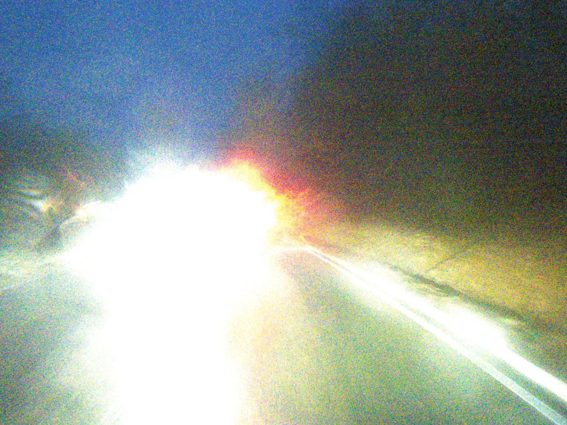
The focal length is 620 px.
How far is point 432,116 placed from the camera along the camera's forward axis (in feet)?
78.6

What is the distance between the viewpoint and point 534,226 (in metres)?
13.1

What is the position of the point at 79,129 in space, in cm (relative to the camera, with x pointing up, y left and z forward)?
(748, 1919, 5950)

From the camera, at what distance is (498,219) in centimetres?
1601

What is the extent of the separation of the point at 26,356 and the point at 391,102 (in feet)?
73.2

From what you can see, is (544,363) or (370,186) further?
(370,186)

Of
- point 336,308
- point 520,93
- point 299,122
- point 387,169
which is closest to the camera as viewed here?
point 336,308

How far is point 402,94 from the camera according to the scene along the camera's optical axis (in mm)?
26124

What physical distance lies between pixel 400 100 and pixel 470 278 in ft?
49.5

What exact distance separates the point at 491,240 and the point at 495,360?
8.01 meters

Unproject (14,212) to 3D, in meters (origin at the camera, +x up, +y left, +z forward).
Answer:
(0.03, 30.20, 71.03)

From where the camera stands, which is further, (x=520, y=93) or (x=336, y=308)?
(x=520, y=93)

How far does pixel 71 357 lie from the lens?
268 inches

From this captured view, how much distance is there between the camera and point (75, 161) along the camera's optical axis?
53864 millimetres

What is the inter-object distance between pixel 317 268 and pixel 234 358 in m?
9.90

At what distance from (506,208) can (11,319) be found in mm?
12449

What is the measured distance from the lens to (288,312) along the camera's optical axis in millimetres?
9763

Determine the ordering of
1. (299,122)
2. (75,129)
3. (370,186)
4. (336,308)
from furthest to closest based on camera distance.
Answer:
(75,129) → (299,122) → (370,186) → (336,308)

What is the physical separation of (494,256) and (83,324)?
8150 mm

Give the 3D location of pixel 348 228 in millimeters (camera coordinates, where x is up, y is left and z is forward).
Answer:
(-713, -3124, 29811)

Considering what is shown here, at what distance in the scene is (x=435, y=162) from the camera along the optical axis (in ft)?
83.0

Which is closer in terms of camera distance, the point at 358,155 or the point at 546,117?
the point at 546,117

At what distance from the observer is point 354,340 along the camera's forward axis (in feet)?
25.4
